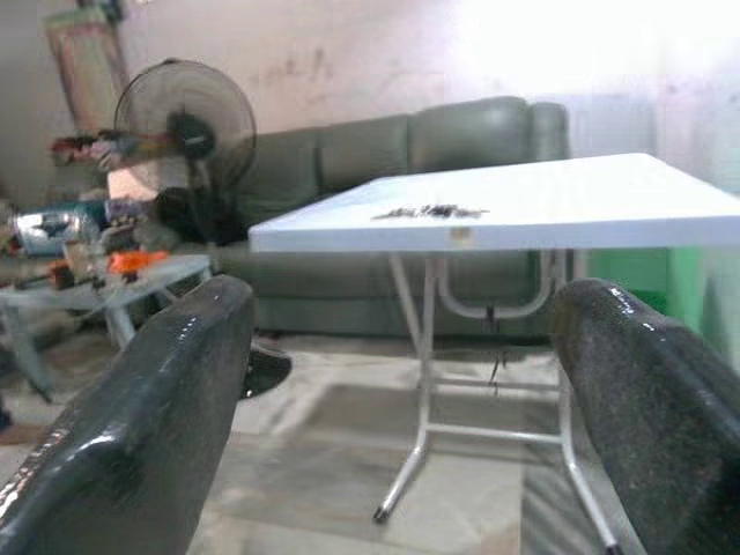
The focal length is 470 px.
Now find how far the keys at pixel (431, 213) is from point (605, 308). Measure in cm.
73.1 cm

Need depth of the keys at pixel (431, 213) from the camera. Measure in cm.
80.4 cm

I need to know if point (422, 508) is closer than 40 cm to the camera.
No

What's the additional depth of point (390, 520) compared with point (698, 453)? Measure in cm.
99.9 cm

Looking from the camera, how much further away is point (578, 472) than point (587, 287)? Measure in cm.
91.8 cm

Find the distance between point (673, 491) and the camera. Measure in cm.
6.6 cm

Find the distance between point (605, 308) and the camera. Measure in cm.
8.5 cm

